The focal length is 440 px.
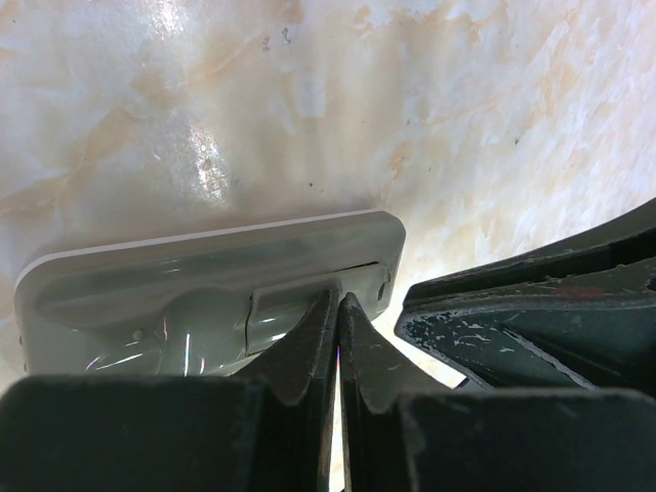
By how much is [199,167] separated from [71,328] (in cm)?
5.4

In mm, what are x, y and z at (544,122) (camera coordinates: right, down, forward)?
(126, -72, 254)

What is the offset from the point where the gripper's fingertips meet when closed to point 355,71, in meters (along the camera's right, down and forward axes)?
(0.007, -0.079, 0.002)

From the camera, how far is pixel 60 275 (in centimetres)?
10.2

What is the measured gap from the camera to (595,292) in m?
0.116

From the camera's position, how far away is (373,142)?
0.560 feet

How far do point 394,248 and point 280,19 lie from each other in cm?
8.8

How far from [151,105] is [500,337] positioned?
0.396 feet

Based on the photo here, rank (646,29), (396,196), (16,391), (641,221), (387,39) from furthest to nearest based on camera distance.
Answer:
(646,29)
(396,196)
(387,39)
(641,221)
(16,391)

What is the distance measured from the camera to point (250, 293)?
0.426 feet

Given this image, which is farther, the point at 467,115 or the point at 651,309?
the point at 467,115

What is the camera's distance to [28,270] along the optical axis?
109 millimetres

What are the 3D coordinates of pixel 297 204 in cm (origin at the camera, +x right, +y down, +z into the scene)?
(-1.1, -1.5, 15.8)

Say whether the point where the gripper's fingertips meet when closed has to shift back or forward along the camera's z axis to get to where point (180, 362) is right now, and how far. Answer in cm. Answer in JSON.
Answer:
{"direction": "back", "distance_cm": 2.7}

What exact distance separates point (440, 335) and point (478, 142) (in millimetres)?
115

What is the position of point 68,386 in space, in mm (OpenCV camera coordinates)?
(-20, 11, 34)

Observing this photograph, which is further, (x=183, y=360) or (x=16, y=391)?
(x=183, y=360)

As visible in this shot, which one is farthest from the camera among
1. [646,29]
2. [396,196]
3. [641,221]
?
[646,29]

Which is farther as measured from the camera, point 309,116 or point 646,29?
point 646,29

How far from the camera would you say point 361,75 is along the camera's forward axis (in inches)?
6.03

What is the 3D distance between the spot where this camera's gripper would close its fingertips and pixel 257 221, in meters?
0.038

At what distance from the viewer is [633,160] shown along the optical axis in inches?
15.49

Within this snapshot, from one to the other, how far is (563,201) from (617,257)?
8.38 inches

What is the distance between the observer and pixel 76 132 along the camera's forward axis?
0.344 feet

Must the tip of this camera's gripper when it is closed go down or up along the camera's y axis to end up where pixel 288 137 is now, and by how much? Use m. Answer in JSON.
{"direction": "up", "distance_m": 0.055}

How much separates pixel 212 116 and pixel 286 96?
2.5 centimetres

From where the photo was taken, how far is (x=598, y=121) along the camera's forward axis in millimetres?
305
